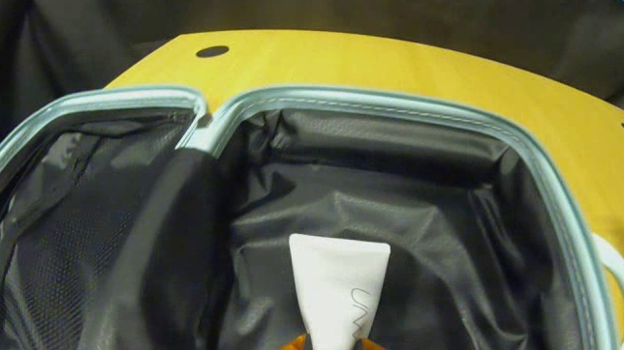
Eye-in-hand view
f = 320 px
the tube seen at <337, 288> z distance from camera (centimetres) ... 14.2
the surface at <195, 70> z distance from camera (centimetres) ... 42.1
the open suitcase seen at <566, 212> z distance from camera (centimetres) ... 14.2
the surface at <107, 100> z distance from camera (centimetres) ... 23.0
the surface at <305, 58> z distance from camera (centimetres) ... 44.4
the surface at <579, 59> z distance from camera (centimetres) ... 45.3
